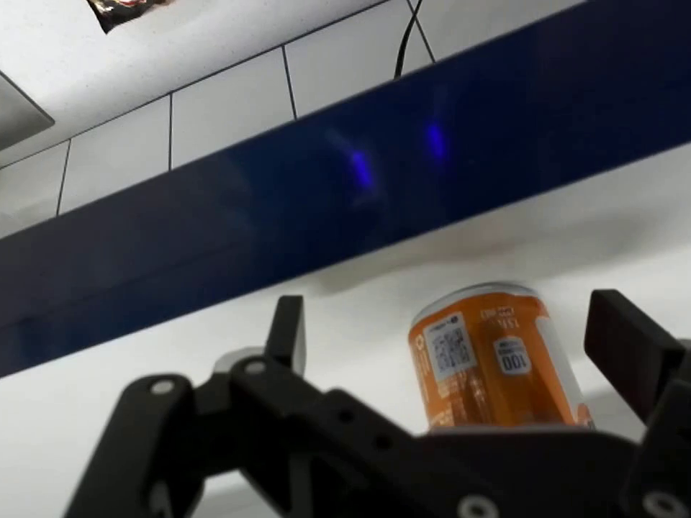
1. The spot at column 672, row 412 or the spot at column 626, row 23: which one is farther away from the camera?
spot at column 626, row 23
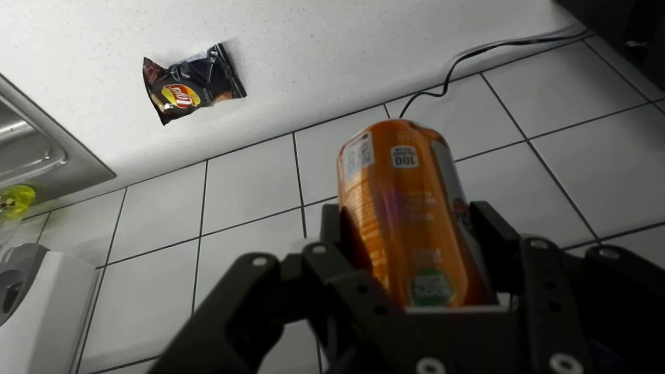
2. The spot at column 209, row 63 or the spot at column 403, row 200: which one is farther away from the camera?
spot at column 209, row 63
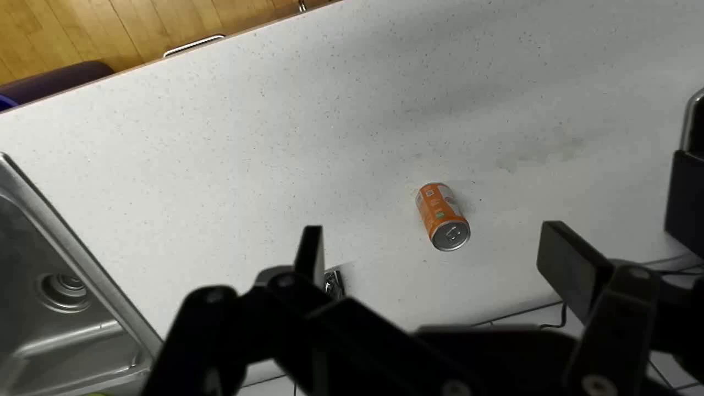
3. The spot at column 80, row 28 or the spot at column 208, row 50: which one is farther away from the camera?
spot at column 80, row 28
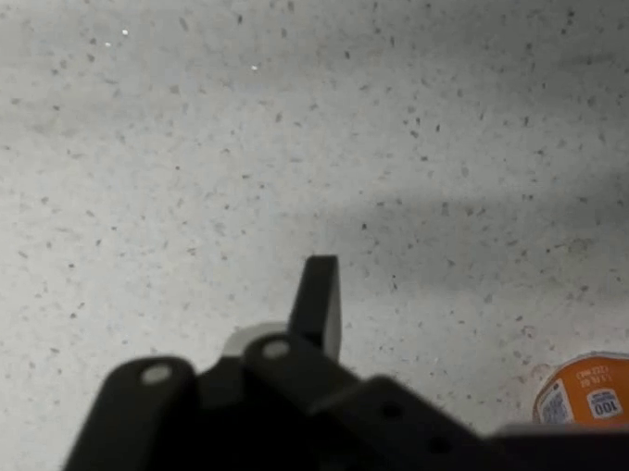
4. The spot at column 527, row 384 or the spot at column 215, row 407: which one is farther away from the camera?
spot at column 527, row 384
